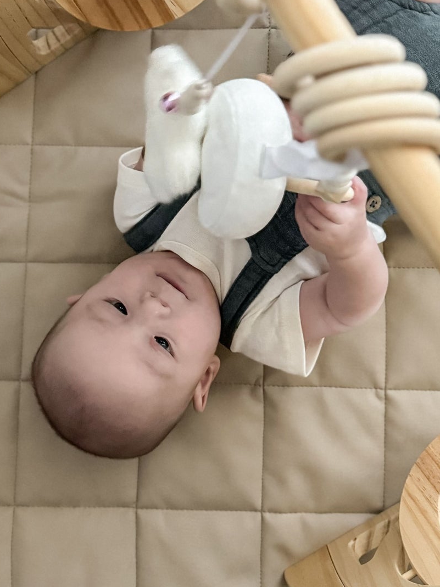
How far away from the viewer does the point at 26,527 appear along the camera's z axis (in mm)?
999

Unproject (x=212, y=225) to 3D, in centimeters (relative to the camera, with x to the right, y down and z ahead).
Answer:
(-1, -5, 60)

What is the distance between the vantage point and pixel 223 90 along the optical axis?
53cm

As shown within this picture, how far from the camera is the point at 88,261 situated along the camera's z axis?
39.8 inches

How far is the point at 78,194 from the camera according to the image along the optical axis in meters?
1.01

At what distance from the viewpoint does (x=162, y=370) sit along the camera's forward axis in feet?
2.86

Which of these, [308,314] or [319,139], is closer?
[319,139]

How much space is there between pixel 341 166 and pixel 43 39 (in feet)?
2.24

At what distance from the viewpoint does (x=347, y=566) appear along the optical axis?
80 cm

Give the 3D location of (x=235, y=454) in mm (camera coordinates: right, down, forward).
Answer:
(19, 193, 995)

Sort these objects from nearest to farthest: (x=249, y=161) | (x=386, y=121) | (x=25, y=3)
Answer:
1. (x=386, y=121)
2. (x=249, y=161)
3. (x=25, y=3)

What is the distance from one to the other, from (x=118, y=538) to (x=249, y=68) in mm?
598

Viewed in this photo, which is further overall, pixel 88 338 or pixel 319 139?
pixel 88 338

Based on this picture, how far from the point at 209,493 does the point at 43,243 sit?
1.20 ft

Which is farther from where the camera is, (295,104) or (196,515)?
(196,515)

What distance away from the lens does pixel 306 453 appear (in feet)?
3.25

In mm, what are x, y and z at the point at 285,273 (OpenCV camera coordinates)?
(75, -23, 929)

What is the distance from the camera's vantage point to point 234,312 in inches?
36.9

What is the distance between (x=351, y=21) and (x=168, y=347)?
431 millimetres

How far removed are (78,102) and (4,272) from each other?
0.77 ft

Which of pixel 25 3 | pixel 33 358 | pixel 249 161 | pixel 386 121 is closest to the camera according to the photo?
pixel 386 121

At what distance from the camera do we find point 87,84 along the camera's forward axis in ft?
3.35

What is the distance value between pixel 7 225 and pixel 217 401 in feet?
1.12
